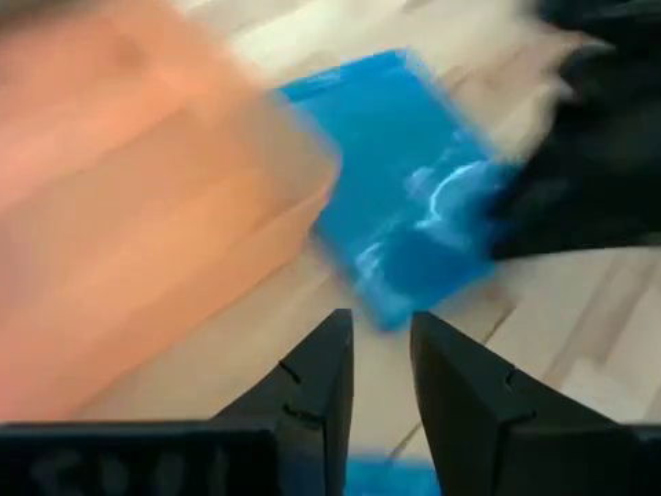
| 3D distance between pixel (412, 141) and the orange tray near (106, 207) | 205 millimeters |
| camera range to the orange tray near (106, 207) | 269 millimeters |
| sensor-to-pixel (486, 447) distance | 61 millimeters |
